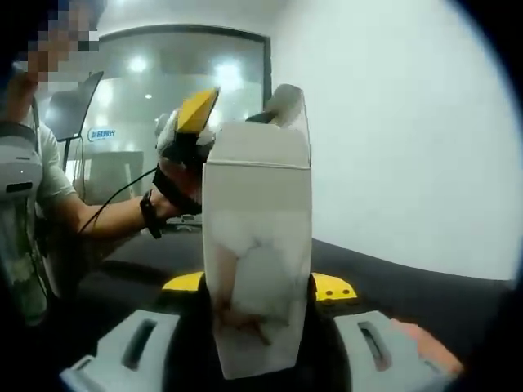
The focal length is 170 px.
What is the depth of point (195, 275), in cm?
9.9
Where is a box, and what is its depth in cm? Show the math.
Pixel: (257, 171)
Opposite edges: (203, 231), (310, 231)
Size in the image = 310 − 203 = 107 px
Actual size ≈ 5.8 cm
Distance from the camera = focal length × actual size / size in the image = 170 × 5.8 / 107 = 9.2 cm
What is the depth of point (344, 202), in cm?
52.7
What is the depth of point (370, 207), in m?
0.428
